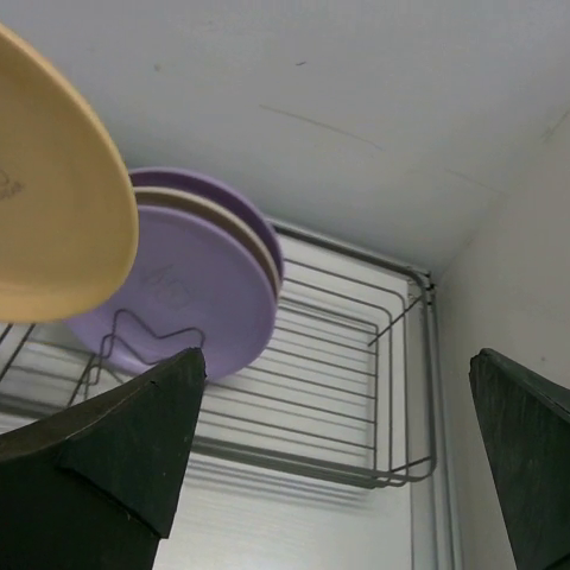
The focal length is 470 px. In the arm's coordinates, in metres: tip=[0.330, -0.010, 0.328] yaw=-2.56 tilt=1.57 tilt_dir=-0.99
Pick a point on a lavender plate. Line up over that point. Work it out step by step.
Lavender plate: pixel (156, 177)
Where the gripper would land: (196, 567)
Error right in the image ≈ -0.104 m
Error up in the image ≈ 0.238 m
Image right, in the arm's axes = (cos(yaw), sin(yaw)) = (cos(-2.56), sin(-2.56)) = (-0.836, -0.549)
Image up, in the arm's axes = (-sin(yaw), cos(yaw)) = (0.549, -0.836)
Move = error right × image right + error up × image up = -0.104 × (-0.836, -0.549) + 0.238 × (0.549, -0.836) = (0.218, -0.142) m
Goal = tip + move = (0.330, -0.010) + (0.218, -0.142) = (0.548, -0.152) m
Distance to move = √(0.218² + (-0.142)²) = 0.260 m
Lined up before moving (within 0.02 m)? 0.260 ≥ 0.02, so no
